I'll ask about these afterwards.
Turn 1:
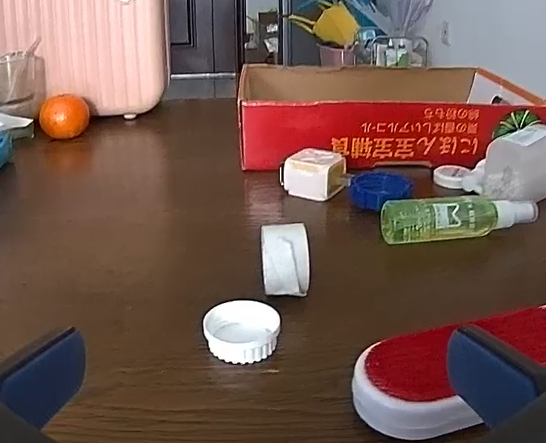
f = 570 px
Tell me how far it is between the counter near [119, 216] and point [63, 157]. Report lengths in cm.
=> 19.4 centimetres.
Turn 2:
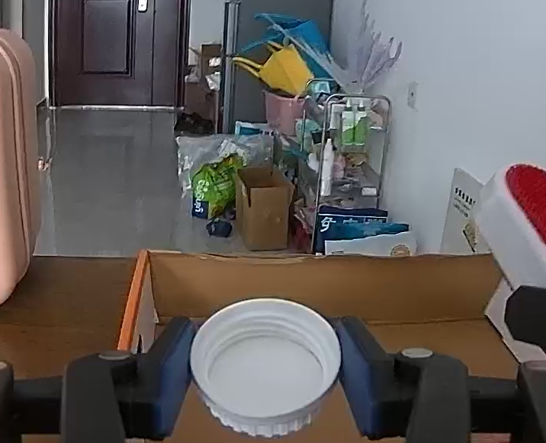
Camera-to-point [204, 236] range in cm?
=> 246.5 centimetres.
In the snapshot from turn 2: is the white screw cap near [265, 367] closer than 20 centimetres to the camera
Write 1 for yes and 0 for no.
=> 1
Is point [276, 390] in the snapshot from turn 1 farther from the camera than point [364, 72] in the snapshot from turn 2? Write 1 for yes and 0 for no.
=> 0
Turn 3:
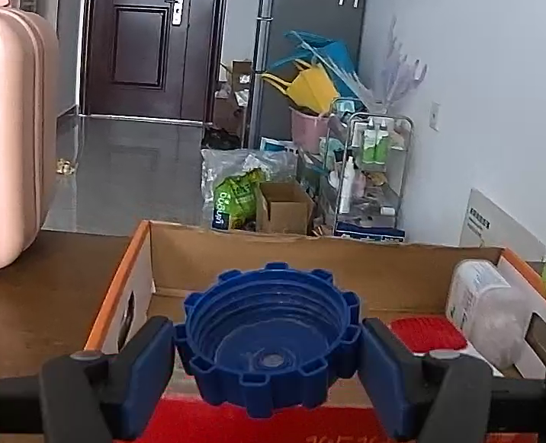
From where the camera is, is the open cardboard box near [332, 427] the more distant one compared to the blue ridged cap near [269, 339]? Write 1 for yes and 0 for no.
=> 1
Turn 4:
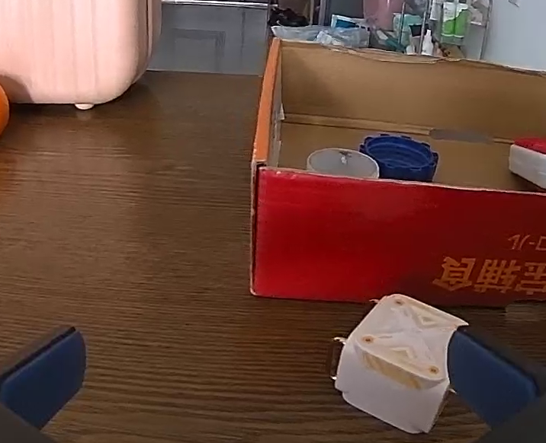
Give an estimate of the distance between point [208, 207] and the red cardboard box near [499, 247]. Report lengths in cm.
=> 17.1 centimetres.
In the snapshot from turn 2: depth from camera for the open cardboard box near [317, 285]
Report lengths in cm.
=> 47.2 centimetres.
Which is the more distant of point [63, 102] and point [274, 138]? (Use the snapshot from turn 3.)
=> Point [63, 102].
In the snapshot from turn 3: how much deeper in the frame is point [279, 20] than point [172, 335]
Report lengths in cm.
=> 273.1 centimetres.
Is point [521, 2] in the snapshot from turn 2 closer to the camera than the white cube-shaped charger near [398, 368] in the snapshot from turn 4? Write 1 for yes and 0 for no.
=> 0
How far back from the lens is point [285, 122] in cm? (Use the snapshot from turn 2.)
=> 258.5 centimetres.
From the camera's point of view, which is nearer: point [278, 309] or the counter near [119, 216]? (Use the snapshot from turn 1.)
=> Point [278, 309].
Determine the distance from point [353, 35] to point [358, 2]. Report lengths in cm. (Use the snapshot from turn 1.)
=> 17.1 centimetres.
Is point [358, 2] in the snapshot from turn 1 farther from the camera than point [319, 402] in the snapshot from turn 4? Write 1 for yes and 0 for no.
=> 1
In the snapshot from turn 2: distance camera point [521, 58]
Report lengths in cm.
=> 120.2 centimetres.
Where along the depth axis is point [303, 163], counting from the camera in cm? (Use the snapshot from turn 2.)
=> 230.9 centimetres.
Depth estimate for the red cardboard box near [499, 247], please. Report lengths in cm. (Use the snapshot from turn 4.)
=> 24.8 centimetres.
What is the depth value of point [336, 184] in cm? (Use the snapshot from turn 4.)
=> 23.3 centimetres.
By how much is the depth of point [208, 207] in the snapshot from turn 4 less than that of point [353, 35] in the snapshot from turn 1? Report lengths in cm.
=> 230.2 centimetres.
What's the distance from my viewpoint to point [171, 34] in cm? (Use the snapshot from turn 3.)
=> 444.7 centimetres.
